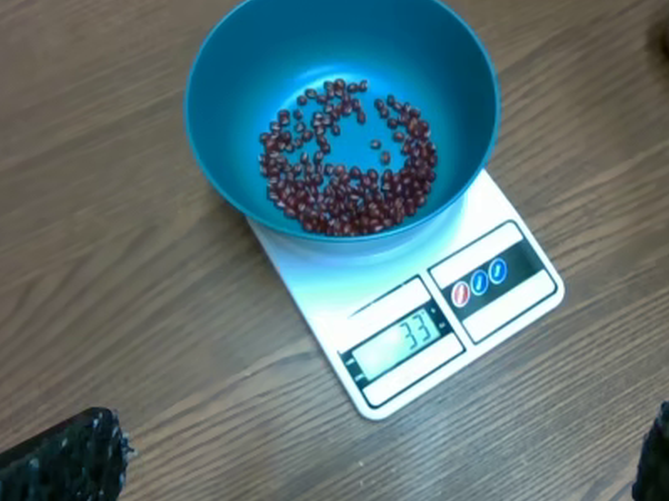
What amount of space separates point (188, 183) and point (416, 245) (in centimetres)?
16.7

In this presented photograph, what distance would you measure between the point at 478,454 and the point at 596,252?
157 mm

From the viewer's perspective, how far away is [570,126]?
1.285ft

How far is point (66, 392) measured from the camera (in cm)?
34.8

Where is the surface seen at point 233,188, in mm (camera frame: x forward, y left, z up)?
(310, 55, 35)

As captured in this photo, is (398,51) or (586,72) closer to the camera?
(398,51)

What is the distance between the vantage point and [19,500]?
7.5cm

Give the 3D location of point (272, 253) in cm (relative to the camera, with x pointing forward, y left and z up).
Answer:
(34.7, 3.8, -0.2)

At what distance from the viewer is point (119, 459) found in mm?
102

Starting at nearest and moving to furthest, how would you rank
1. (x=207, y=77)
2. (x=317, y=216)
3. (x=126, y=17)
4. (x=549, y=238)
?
(x=207, y=77), (x=317, y=216), (x=549, y=238), (x=126, y=17)

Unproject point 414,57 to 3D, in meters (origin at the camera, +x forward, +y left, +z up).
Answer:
(0.344, -0.052, 0.123)

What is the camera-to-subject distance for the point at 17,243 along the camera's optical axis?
15.12 inches

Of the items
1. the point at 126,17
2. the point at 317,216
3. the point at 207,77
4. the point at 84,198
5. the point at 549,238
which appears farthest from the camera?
the point at 126,17

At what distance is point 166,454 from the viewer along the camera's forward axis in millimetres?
332

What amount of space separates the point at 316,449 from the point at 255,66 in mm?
235

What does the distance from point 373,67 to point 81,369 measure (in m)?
0.266

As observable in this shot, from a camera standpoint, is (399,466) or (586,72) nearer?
(399,466)

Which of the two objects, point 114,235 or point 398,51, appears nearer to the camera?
point 398,51

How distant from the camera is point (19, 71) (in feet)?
1.424

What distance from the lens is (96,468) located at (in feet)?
0.302

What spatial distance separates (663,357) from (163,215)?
1.131 feet

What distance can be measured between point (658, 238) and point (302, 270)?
0.246 meters

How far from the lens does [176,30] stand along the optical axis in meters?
0.440
